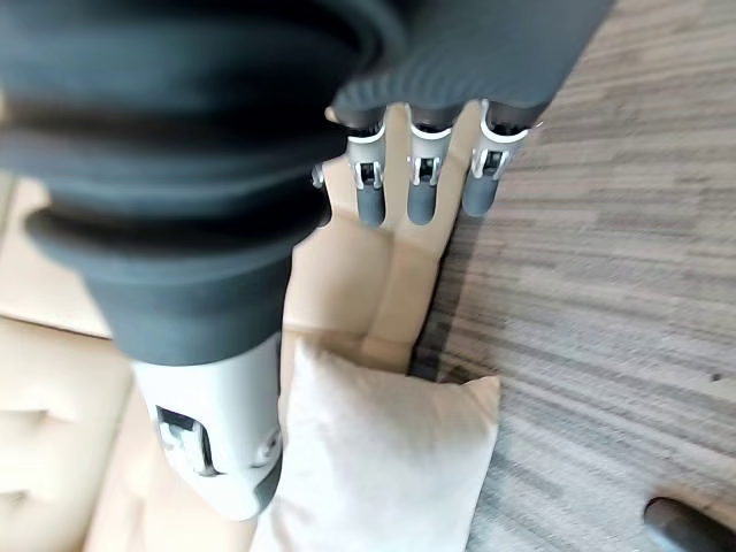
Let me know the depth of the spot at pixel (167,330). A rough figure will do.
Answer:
5 centimetres
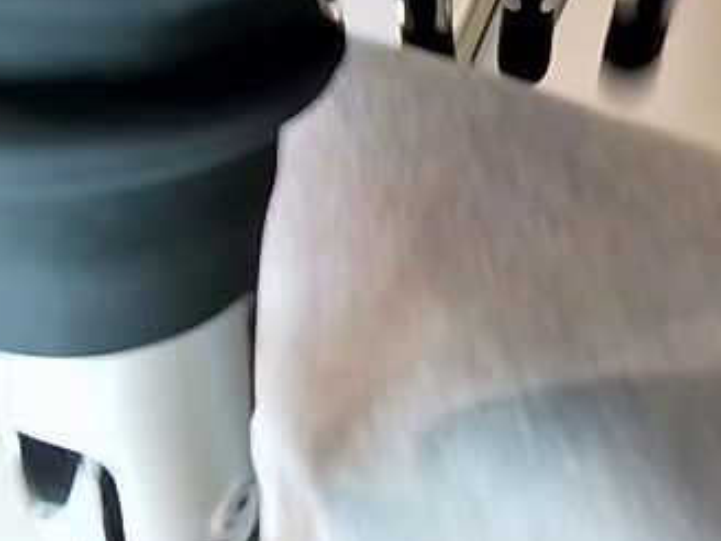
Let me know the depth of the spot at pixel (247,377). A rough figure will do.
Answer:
7 centimetres
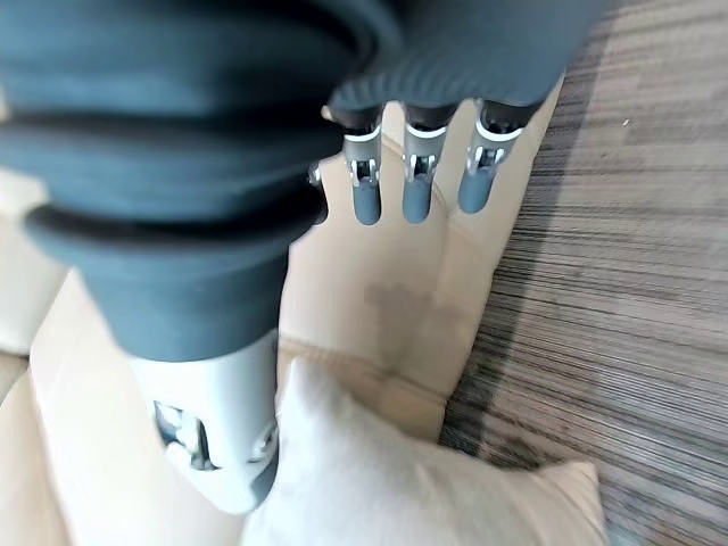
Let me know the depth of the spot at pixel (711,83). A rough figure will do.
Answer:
51 centimetres
